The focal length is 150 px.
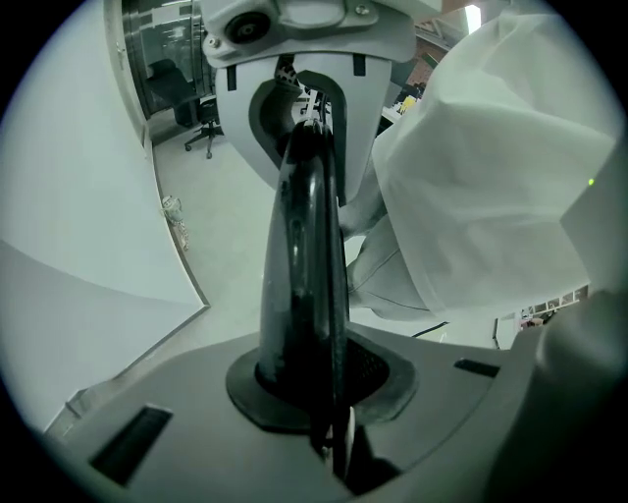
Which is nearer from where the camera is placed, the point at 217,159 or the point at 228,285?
the point at 228,285

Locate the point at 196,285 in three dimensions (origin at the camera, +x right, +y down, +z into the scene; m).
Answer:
(-0.752, 0.227, 0.773)

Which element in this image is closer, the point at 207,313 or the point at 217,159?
the point at 207,313

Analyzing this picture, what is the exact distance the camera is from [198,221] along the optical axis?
0.95 m

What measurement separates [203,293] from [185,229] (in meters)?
0.51

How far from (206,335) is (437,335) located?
1979 millimetres

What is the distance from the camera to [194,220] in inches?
37.03

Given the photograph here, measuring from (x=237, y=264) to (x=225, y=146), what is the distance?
1.36 metres

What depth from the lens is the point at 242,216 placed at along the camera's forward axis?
1.06 meters

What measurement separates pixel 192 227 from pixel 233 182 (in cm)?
52.8

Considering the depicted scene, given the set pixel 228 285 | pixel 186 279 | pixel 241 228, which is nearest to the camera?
pixel 186 279

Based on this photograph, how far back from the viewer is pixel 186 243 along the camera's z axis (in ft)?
2.83

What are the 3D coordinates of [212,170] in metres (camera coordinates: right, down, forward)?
(-0.996, -0.758, 1.154)

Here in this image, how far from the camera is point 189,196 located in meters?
1.00

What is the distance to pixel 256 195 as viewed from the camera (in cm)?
117.2

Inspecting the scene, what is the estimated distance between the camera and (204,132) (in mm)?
1212

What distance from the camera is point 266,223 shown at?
1.10m
